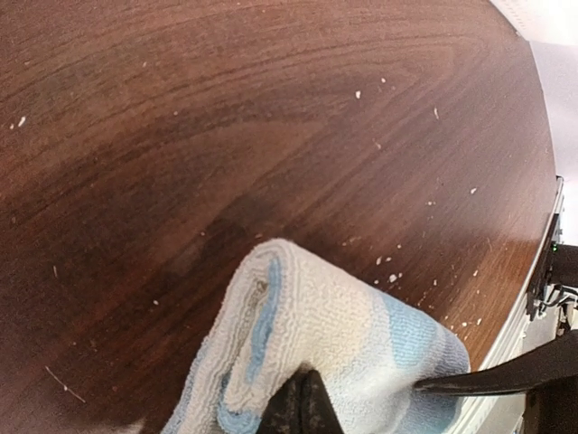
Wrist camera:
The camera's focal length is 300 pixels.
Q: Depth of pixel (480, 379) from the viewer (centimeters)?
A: 10 cm
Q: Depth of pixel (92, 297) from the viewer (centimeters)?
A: 8 cm
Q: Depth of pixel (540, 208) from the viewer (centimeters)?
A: 33 cm
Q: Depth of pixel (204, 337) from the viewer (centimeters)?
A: 10 cm
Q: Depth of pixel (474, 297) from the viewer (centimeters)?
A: 21 cm
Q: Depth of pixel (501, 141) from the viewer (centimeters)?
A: 23 cm
